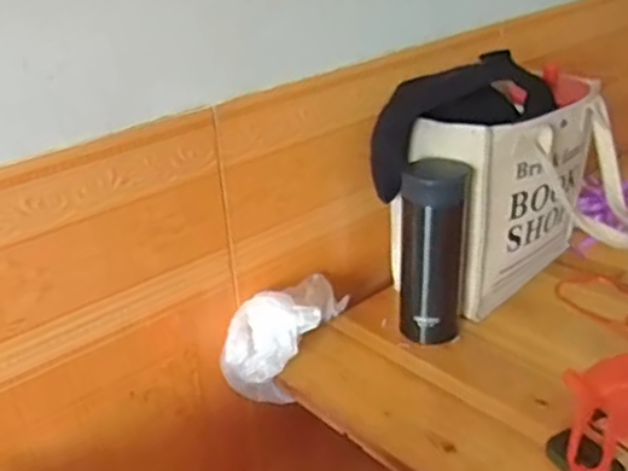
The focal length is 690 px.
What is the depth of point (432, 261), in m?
0.702
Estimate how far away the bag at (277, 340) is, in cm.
76.4
